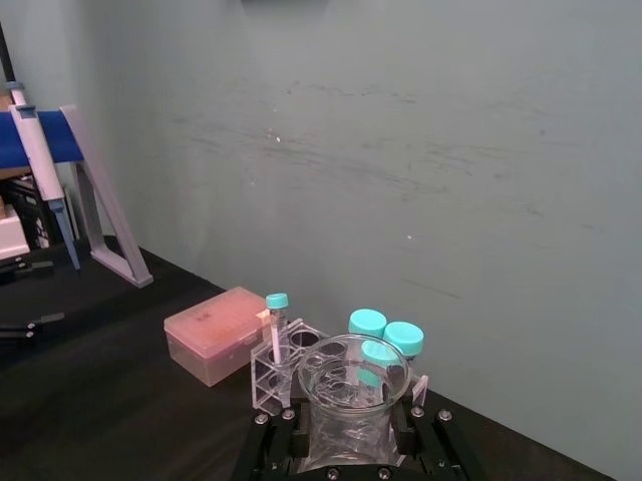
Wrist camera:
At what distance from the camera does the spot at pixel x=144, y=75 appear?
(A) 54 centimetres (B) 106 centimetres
B
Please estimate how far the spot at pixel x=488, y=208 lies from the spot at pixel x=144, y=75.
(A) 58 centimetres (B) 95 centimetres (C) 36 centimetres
B
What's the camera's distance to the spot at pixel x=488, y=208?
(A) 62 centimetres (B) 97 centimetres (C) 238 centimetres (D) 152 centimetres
A
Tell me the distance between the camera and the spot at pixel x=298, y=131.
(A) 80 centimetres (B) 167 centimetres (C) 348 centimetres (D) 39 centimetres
A
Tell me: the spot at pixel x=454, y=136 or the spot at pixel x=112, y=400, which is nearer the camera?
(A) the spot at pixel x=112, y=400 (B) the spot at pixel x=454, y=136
A
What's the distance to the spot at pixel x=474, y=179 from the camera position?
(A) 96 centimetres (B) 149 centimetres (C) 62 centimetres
C
